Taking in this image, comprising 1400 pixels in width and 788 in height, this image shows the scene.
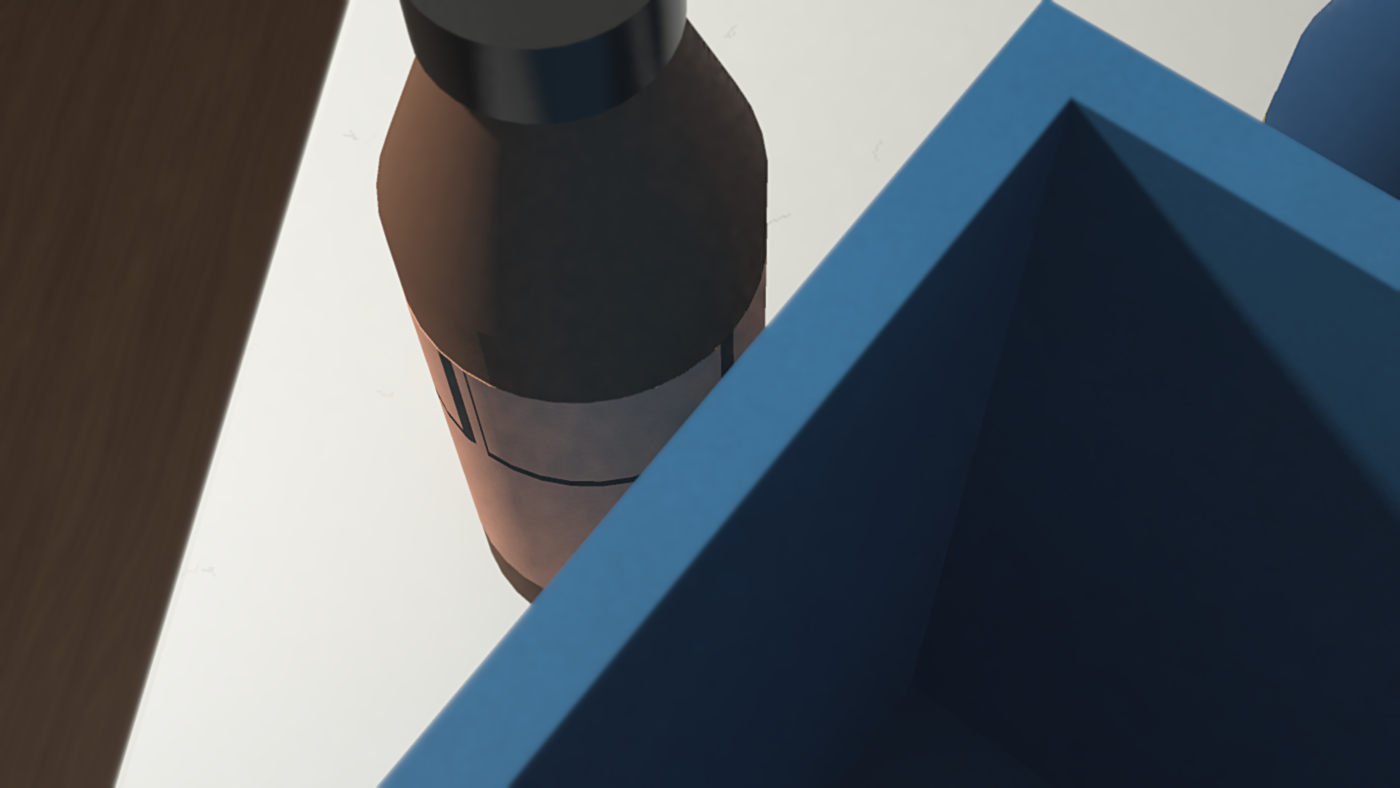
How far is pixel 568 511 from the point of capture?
268mm

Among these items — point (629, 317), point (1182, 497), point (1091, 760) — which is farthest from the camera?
point (1091, 760)

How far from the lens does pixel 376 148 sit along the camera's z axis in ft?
1.176

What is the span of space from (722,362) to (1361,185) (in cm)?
10.4

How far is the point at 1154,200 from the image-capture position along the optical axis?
161mm

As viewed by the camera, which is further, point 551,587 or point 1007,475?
point 1007,475

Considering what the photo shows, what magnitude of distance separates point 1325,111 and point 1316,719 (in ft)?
0.253

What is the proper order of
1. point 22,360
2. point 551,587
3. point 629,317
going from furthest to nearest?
point 22,360
point 629,317
point 551,587

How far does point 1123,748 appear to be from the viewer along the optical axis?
267mm

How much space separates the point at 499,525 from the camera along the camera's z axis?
28.9 centimetres

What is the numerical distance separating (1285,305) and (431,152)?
0.095 m

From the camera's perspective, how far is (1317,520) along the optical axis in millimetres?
184

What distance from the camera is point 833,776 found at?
292mm

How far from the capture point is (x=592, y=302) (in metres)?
0.216

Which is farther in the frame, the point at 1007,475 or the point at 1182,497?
the point at 1007,475

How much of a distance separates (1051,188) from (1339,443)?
0.115 feet

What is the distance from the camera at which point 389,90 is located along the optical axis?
0.364 meters

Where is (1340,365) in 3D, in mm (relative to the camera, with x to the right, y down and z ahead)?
(55, -2, 162)

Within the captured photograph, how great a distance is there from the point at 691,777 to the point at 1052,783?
0.124 metres

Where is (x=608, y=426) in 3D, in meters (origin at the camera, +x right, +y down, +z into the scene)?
(-0.012, 0.004, 0.241)

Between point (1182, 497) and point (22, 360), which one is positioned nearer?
point (1182, 497)

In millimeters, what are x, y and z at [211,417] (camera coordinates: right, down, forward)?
(-342, 16, 1325)

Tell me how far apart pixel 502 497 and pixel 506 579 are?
0.163 ft
